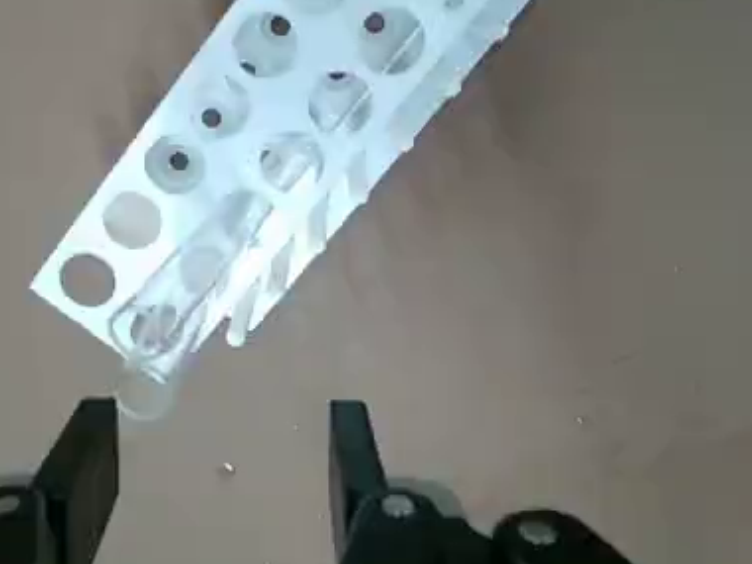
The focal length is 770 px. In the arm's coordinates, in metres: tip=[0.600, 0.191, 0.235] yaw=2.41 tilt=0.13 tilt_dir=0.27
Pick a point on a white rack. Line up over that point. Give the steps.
White rack: at (285, 78)
Where the gripper would land: (277, 233)
Offset right in the picture: about 0.003 m
Offset up in the picture: about 0.059 m
Picture right, in the arm's axes = (cos(yaw), sin(yaw)) = (cos(2.41), sin(2.41)) = (-0.744, 0.668)
Picture up, in the arm's axes = (-sin(yaw), cos(yaw)) = (-0.668, -0.744)
Move = offset right * picture right + offset up * picture up = 0.003 * (-0.744, 0.668) + 0.059 * (-0.668, -0.744) = (-0.042, -0.042) m
New position = tip + move = (0.600, 0.191) + (-0.042, -0.042) = (0.558, 0.149) m
Distance to move = sqrt((-0.042)^2 + (-0.042)^2) = 0.059 m
Lined up already (within 0.02 m)? 0.059 >= 0.02, so no
